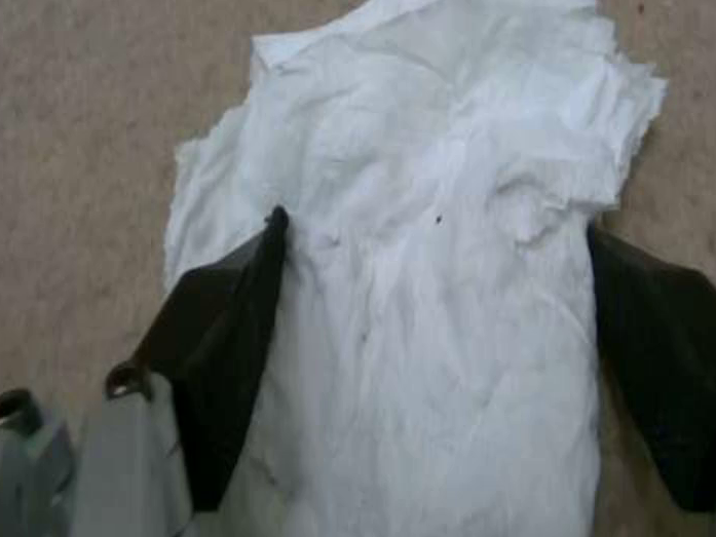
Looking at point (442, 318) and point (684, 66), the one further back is point (684, 66).
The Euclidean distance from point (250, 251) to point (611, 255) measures 3 inches.
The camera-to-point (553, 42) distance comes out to 5 inches.
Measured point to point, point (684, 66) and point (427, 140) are 4 inches apart.
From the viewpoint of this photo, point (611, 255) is 4 inches away.
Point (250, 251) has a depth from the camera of 4 inches.
